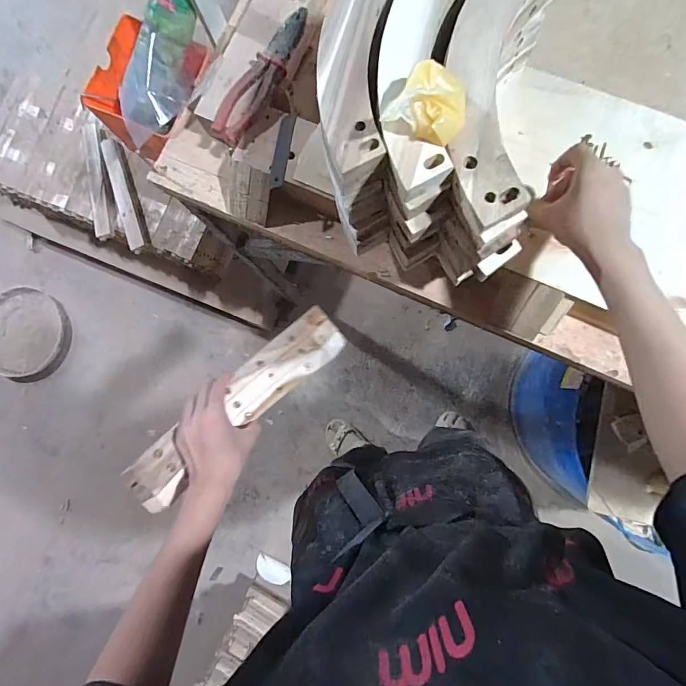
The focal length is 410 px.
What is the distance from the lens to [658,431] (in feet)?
1.045

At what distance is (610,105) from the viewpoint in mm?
487

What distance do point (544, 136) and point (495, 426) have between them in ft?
3.186

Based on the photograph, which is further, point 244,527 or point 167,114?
point 244,527

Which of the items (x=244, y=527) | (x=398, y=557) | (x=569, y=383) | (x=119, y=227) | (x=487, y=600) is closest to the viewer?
(x=487, y=600)

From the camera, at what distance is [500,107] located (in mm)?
493

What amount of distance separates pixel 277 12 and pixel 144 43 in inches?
7.18

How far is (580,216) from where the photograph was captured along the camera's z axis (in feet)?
1.194

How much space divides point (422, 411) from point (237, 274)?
2.368 feet

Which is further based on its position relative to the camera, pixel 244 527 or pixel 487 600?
pixel 244 527

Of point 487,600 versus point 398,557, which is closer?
point 487,600

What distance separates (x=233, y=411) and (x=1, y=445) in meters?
1.394

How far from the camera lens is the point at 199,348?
4.532 ft

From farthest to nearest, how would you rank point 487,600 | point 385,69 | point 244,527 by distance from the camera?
point 244,527 > point 385,69 > point 487,600

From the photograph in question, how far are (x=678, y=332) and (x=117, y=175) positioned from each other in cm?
125.3

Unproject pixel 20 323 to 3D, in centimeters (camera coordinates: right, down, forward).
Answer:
(-112.7, -6.6, 141.2)

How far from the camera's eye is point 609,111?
0.486 metres

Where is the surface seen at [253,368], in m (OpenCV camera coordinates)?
(-0.110, 0.031, 0.503)

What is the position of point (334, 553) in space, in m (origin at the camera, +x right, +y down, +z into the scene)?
(-0.009, 0.209, 0.408)

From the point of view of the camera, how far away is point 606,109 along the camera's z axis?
486mm

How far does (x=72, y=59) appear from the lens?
1.612 metres

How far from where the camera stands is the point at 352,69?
0.341 metres

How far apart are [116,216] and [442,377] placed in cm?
105.5
